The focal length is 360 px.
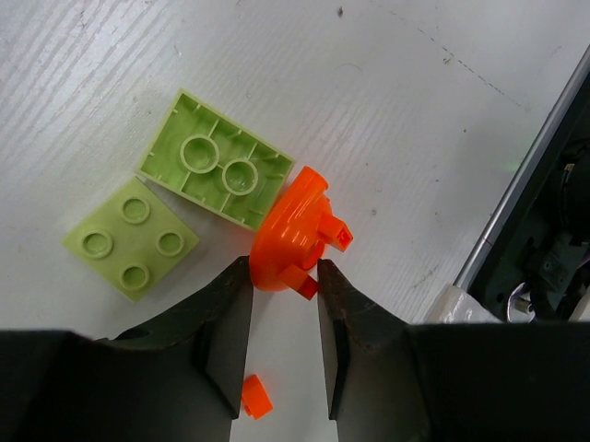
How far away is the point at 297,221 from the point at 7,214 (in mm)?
98

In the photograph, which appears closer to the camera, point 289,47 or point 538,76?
point 289,47

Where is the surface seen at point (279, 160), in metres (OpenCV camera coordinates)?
(-0.007, -0.025, 0.135)

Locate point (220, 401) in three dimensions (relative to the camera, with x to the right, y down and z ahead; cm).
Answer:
(-2.1, 4.9, 10.0)

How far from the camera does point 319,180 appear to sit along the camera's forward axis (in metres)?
0.13

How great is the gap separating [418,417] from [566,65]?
0.886ft

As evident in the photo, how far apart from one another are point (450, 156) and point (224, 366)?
6.28 inches

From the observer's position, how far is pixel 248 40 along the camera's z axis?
14.4 centimetres

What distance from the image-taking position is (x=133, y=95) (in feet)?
0.43

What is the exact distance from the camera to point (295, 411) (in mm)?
177

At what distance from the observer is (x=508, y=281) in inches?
8.66

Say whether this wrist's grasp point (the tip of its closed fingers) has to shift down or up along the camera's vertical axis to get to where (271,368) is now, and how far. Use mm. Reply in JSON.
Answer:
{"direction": "down", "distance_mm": 51}

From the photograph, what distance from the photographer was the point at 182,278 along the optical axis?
14.6 cm

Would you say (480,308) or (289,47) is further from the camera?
(480,308)

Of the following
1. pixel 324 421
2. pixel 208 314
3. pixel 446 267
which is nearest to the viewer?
pixel 208 314

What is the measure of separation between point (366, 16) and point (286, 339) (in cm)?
15.4

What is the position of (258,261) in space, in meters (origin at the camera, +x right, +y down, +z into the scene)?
(-0.014, 0.013, 0.132)

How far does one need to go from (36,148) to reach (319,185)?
98 millimetres

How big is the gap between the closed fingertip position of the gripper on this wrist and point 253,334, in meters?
0.04

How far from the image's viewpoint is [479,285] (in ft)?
0.70

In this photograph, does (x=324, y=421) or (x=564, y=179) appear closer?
(x=324, y=421)

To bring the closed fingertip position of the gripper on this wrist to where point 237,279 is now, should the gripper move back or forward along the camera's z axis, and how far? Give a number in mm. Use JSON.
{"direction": "back", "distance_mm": 26}

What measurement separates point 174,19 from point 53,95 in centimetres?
5.1

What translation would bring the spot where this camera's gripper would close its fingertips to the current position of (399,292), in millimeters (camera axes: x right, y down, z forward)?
(61, 20, 45)

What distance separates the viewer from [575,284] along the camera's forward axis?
0.26m

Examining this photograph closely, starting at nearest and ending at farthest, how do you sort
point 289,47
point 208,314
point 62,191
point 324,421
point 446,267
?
point 208,314 → point 62,191 → point 289,47 → point 324,421 → point 446,267

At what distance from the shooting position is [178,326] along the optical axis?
0.08 m
